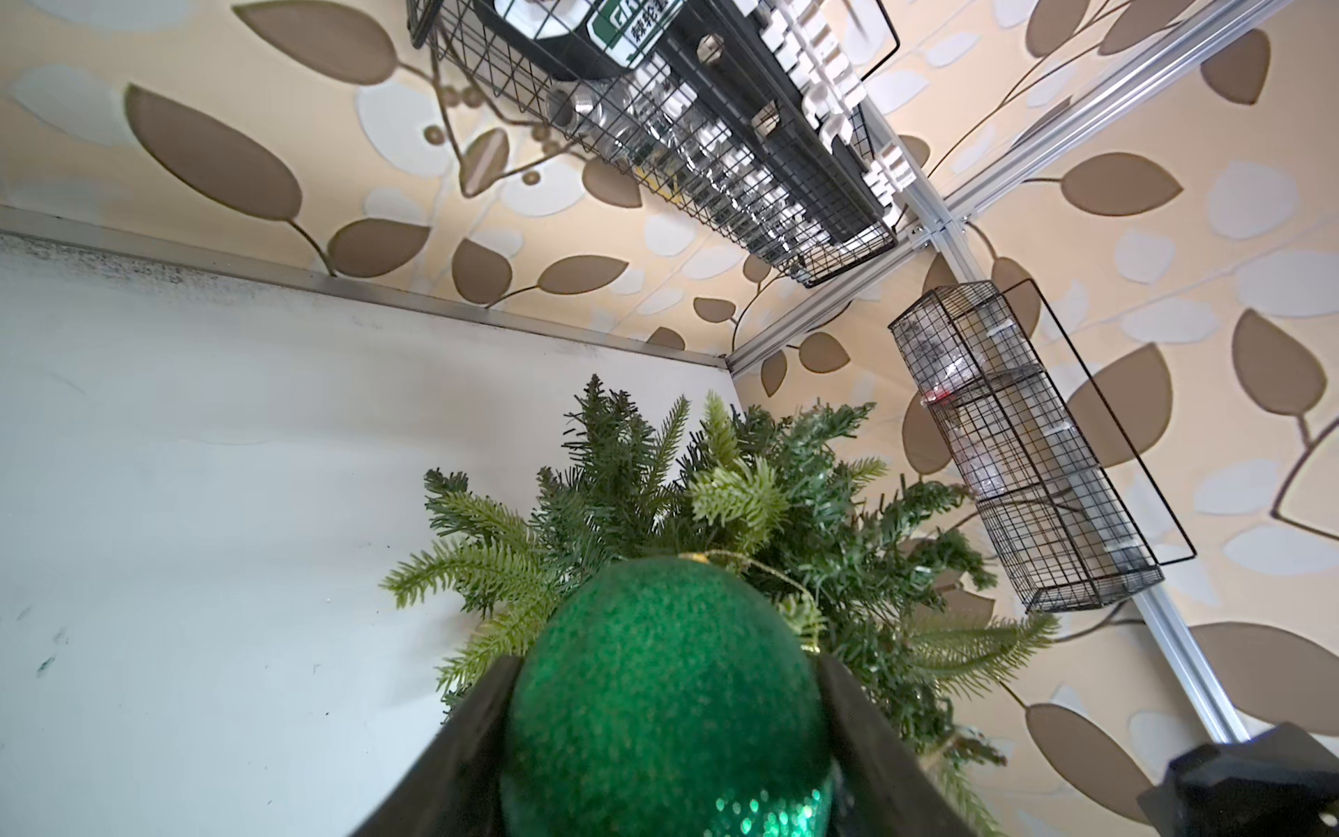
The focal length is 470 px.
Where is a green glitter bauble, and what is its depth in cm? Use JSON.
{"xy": [667, 725], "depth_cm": 6.6}
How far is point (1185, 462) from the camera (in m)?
0.531
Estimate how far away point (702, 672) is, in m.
0.070
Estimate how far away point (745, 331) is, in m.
0.871
